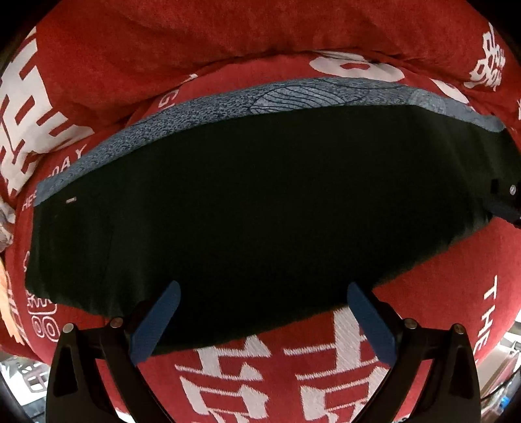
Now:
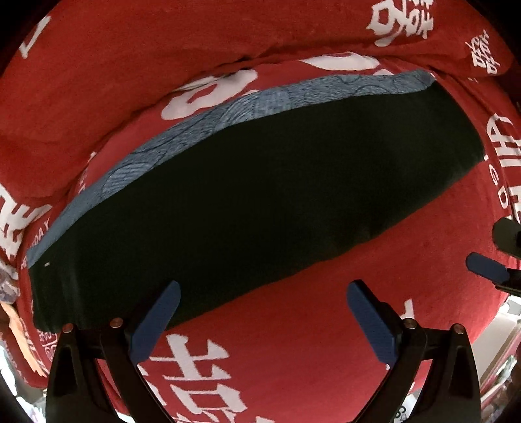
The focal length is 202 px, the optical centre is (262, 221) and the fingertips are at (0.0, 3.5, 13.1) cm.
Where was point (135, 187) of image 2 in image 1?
[303, 115]
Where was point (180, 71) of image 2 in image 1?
[346, 36]
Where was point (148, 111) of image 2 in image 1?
[287, 57]
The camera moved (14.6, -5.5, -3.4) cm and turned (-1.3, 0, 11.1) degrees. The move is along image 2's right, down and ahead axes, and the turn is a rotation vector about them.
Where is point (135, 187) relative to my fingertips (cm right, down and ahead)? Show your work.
In image 1: (303, 115)
Lens distortion: too large to triangulate
Depth by eye: about 16.6 cm
Right of the camera: about -12.4 cm
Down from the camera: about -3.3 cm
From the fingertips = (right, down, depth) - fingertips = (-12.4, -3.3, 16.6) - (0.0, 3.5, 13.1) = (-12.4, -6.8, 3.5) cm
Is that point where the fingertips would close? no
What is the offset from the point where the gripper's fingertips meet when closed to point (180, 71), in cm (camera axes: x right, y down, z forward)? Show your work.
In image 1: (346, 36)
Lens distortion: too large to triangulate
Depth by eye: about 16.3 cm
Right of the camera: about -9.0 cm
Down from the camera: about -16.6 cm
From the fingertips = (right, down, depth) - fingertips = (-9.0, -16.6, 16.3) - (0.0, 3.5, 13.1) = (-9.0, -20.1, 3.2) cm
Is that point where the fingertips would close? no
